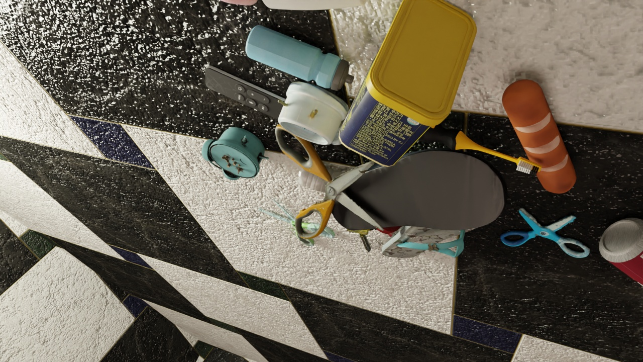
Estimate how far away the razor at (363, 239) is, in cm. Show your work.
Edges: (348, 229), (369, 251)
Real size across the view ~ 5.9 cm
Apparent size = sqrt((369 - 348)**2 + (251 - 229)**2) = 30 px
Focal length ~ 460 px
Depth = focal length * real size / apparent size = 460 * 5.9 / 30 = 90.5 cm
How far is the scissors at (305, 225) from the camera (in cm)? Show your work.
Edges: (259, 208), (334, 236)
Real size across the view ~ 16.6 cm
Apparent size = sqrt((334 - 259)**2 + (236 - 208)**2) = 80 px
Depth = focal length * real size / apparent size = 460 * 16.6 / 80 = 95.5 cm
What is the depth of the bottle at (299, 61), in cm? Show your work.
Edges: (247, 38), (352, 80)
Real size across the view ~ 13.4 cm
Apparent size = sqrt((352 - 247)**2 + (80 - 38)**2) = 113 px
Depth = focal length * real size / apparent size = 460 * 13.4 / 113 = 54.5 cm
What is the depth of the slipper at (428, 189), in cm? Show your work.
Edges: (335, 203), (504, 203)
Real size across the view ~ 23.5 cm
Apparent size = 504 - 335 = 169 px
Depth = focal length * real size / apparent size = 460 * 23.5 / 169 = 64.0 cm
